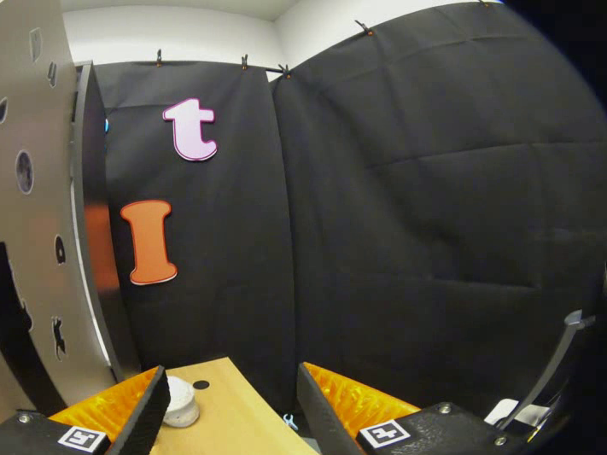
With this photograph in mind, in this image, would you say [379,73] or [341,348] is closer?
[379,73]

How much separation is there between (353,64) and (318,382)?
91.0 cm

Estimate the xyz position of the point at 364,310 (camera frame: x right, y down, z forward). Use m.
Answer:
(0.189, 0.267, 0.755)

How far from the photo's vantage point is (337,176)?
82.1 centimetres

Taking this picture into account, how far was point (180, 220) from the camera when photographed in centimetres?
72.7

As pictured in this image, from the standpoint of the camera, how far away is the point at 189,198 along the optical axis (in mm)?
744

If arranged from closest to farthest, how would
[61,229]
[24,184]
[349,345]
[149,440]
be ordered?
[149,440], [24,184], [61,229], [349,345]

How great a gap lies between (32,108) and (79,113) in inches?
7.04

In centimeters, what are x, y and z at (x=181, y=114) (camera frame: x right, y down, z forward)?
(-35.7, -41.5, 72.7)

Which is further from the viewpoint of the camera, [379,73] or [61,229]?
[379,73]

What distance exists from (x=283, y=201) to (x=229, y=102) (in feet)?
1.467

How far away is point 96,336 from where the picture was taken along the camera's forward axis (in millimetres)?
293

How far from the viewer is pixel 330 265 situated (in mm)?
852

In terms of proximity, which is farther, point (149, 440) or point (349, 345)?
point (349, 345)

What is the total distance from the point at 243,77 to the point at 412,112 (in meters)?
0.654

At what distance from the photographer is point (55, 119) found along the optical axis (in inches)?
7.74

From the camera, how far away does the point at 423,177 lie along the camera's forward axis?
606mm

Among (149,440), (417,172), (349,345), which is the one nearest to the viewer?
(149,440)

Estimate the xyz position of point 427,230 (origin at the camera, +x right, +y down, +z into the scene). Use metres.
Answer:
(0.304, 0.004, 0.611)

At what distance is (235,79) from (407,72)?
2.042ft

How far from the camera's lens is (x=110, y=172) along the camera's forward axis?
1.965ft

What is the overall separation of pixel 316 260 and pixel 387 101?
1.991 ft

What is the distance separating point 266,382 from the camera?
90.7 cm
